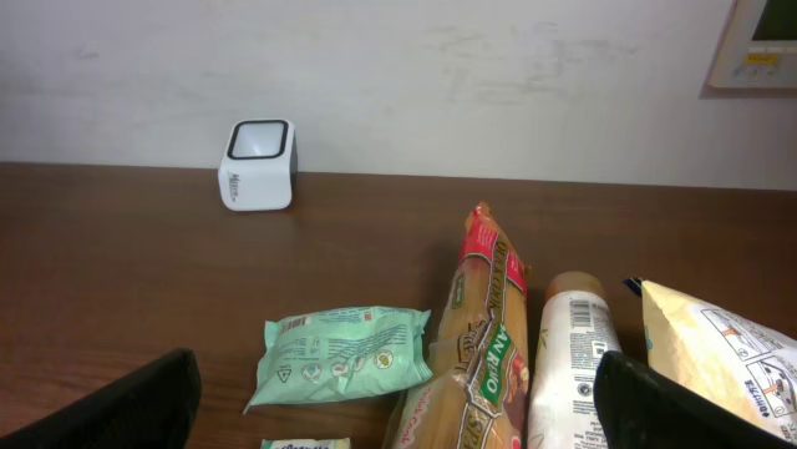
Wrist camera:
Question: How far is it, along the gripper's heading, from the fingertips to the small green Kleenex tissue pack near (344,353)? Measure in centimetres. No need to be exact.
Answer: Approx. 14 centimetres

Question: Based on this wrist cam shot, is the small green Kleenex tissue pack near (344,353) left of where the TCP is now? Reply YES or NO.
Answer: YES

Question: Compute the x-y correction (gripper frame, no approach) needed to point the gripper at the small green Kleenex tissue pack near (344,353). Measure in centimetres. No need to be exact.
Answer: 4 centimetres to the left, 13 centimetres down

